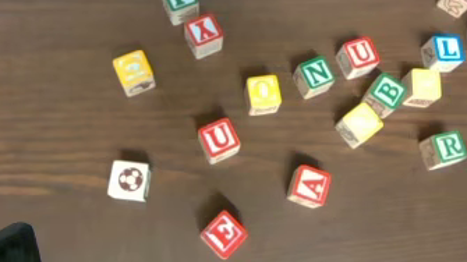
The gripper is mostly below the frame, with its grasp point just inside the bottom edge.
the yellow cube located at (261, 88) forward distance from tips along the gripper's pointing direction: 32 cm
fingertips to the red-lettered cube located at (225, 234) along approach axis: 22 cm
lateral correction for the red-lettered cube located at (225, 234): left
